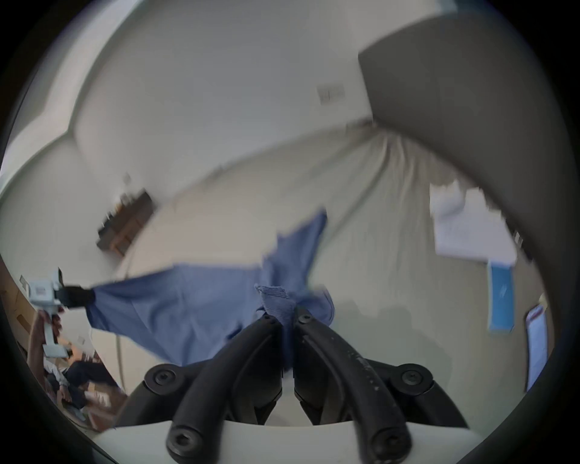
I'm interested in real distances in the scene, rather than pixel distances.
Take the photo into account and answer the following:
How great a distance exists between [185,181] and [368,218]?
1491 mm

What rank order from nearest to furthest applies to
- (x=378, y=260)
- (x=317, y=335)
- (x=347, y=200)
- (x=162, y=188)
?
(x=317, y=335) < (x=378, y=260) < (x=347, y=200) < (x=162, y=188)

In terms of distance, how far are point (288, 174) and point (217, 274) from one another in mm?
558

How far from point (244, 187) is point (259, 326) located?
88.0cm

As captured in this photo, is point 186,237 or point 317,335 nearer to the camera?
point 317,335

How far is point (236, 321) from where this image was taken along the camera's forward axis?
0.318 meters

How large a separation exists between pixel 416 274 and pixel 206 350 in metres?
0.444

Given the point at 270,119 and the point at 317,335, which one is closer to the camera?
the point at 317,335

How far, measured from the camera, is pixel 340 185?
558mm

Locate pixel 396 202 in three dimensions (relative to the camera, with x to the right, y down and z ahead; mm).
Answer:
(288, -80, 403)

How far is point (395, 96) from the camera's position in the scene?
1.718 ft

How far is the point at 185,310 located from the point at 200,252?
0.239 meters

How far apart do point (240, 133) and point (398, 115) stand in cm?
102.4

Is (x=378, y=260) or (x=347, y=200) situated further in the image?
(x=347, y=200)

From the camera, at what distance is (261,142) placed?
1138 mm

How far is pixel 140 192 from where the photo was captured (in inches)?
49.99

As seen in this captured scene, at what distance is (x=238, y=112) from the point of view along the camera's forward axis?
38.65 inches

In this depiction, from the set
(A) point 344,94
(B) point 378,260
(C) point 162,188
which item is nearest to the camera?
(B) point 378,260

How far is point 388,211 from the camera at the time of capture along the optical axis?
394 millimetres

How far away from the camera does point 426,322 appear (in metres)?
0.191

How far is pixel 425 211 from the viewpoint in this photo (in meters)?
0.342

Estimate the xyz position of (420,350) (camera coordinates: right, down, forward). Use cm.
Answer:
(19.7, 17.9, 16.7)

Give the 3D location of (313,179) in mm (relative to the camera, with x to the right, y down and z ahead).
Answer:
(91, -207, 653)
